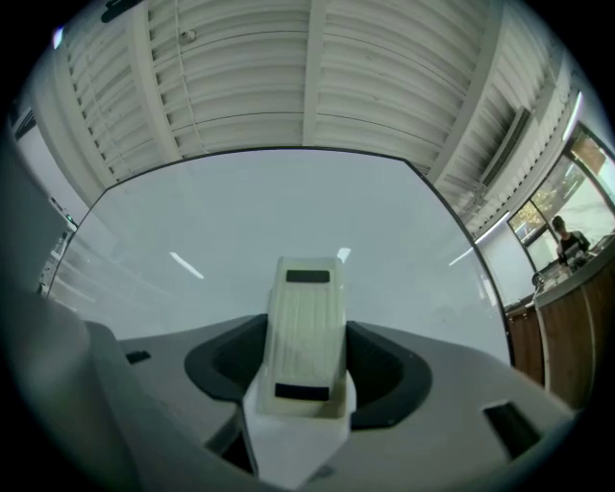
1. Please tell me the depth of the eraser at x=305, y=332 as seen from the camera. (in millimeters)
80 millimeters
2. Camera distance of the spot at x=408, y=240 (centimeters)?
17.6 centimeters
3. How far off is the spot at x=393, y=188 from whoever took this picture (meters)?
0.250 meters
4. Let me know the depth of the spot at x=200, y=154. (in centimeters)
131.3 centimeters
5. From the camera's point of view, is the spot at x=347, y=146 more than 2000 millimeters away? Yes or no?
No
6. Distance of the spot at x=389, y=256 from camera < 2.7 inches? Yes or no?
No
